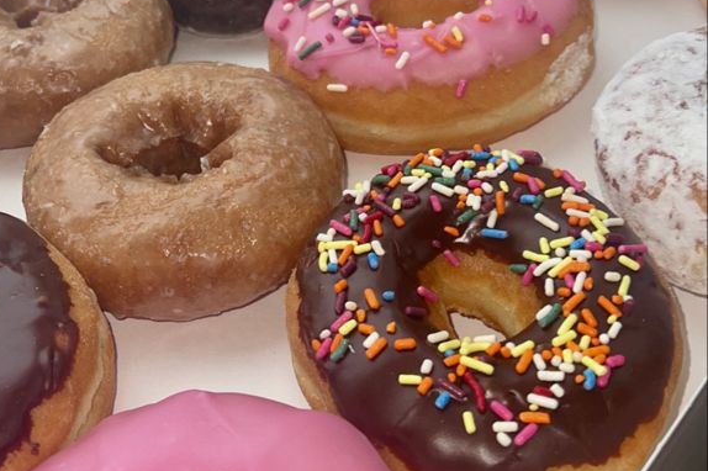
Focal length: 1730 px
Seen from the camera, which is farther off, the spot at <505, 369> or the pink frosted donut with rainbow sprinkles at pixel <433, 30>? Use a full sentence.
=> Of the spot at <505, 369> and the pink frosted donut with rainbow sprinkles at pixel <433, 30>, the camera is farther from the pink frosted donut with rainbow sprinkles at pixel <433, 30>.
How far away does the spot at <234, 195> sit from the point where this was shot, in millimetres? Roughly is fine. Use a full sentence.
=> The camera sees the spot at <234, 195> at a depth of 473 millimeters.
Quick one: depth of the spot at <3, 289>, in millimetres? Roughly is fine. Use a full sentence.
=> The spot at <3, 289> has a depth from the camera of 439 millimeters.
Give the depth of the spot at <532, 236> relative to the camera. Measure in millimetres. Roughly is fine. Use a full sentence.
=> Along the camera's viewing axis, the spot at <532, 236> is 449 millimeters out.
How far would I have to move to get from the spot at <505, 369> to the pink frosted donut with rainbow sprinkles at pixel <433, 30> in a straight line, in millimetres? Roughly is fine. Use a full sentence.
=> A string stretched from the spot at <505, 369> to the pink frosted donut with rainbow sprinkles at pixel <433, 30> would measure 132 millimeters.
How far are the spot at <532, 236> and the spot at <234, 195> from each other, in millimetres? Roughly is fine. Reply in plain English.
=> Straight-line distance, the spot at <532, 236> to the spot at <234, 195>: 82 millimeters.
